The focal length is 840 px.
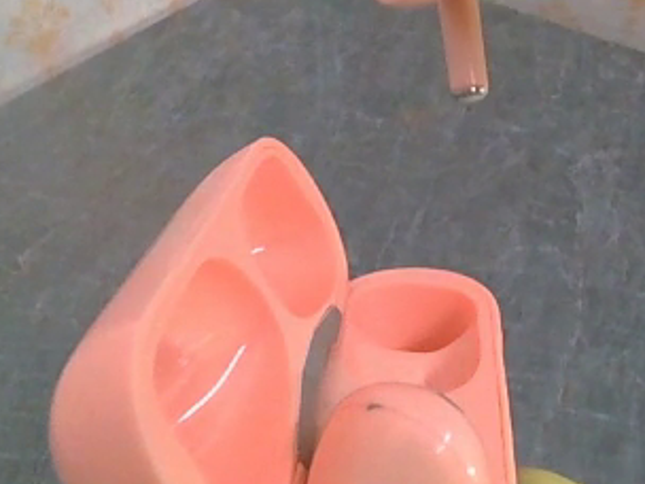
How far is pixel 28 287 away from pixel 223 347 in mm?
461

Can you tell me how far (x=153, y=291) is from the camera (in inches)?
2.62

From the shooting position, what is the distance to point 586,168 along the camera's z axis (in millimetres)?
575

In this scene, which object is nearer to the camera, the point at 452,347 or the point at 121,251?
the point at 452,347

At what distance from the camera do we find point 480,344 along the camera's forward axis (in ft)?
0.31

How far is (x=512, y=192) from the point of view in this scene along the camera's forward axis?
21.95 inches

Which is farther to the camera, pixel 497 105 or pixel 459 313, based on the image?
pixel 497 105

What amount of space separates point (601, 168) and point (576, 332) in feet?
0.52

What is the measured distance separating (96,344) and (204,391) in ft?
0.04

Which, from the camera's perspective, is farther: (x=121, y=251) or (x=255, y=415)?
(x=121, y=251)

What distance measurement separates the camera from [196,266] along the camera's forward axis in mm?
73

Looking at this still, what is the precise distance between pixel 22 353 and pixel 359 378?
41.7 centimetres

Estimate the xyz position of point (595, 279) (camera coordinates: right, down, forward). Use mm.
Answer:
(165, 22, 496)

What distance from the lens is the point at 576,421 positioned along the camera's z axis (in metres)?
0.42

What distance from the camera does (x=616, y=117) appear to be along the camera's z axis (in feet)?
2.03

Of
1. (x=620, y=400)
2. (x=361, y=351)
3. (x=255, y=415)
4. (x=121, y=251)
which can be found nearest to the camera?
(x=255, y=415)

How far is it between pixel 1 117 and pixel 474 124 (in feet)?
1.16

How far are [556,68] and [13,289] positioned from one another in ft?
1.46

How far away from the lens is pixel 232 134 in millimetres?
613

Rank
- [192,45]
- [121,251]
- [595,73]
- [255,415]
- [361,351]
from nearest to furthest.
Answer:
1. [255,415]
2. [361,351]
3. [121,251]
4. [595,73]
5. [192,45]

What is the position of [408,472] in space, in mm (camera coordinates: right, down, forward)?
(7, 17, 63)

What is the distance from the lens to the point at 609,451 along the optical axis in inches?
16.11

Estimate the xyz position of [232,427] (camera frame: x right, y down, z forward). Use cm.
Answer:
(-0.7, 1.6, 7.1)
